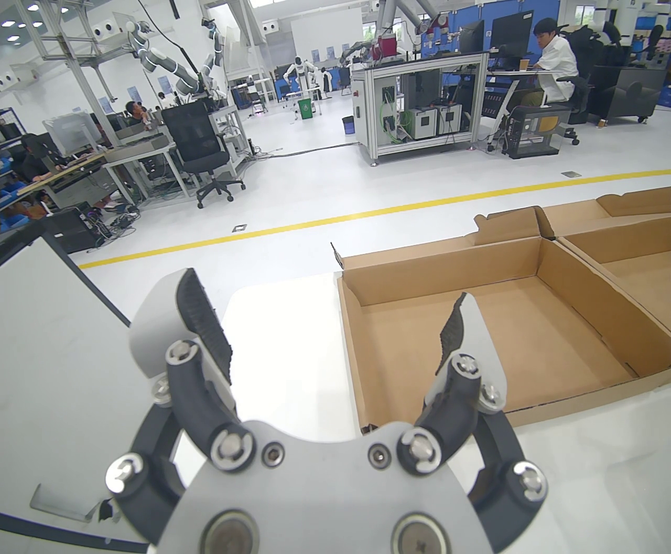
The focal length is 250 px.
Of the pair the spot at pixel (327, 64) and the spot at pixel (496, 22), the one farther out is the spot at pixel (327, 64).
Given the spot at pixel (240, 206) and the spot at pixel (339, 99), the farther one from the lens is the spot at pixel (339, 99).
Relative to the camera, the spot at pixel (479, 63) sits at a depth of 7.8ft.
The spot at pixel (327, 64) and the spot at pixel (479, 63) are 14.1ft apart.
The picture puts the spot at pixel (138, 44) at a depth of 8.0ft.
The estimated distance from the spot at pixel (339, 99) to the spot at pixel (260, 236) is 17.8ft.
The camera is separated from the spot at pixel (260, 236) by 7.0ft.
